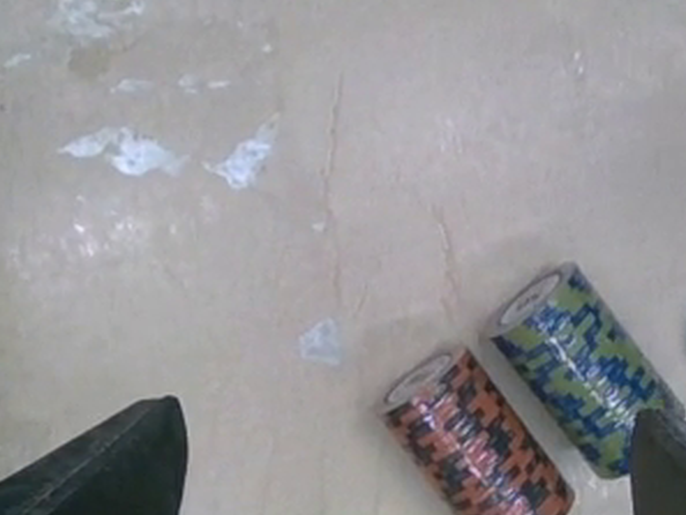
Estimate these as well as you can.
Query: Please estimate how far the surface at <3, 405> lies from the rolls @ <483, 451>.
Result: 6.6 inches
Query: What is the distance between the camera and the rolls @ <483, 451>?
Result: 12.9 inches
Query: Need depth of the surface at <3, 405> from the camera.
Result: 14.3 inches
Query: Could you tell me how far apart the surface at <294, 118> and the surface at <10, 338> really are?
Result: 4.9 inches
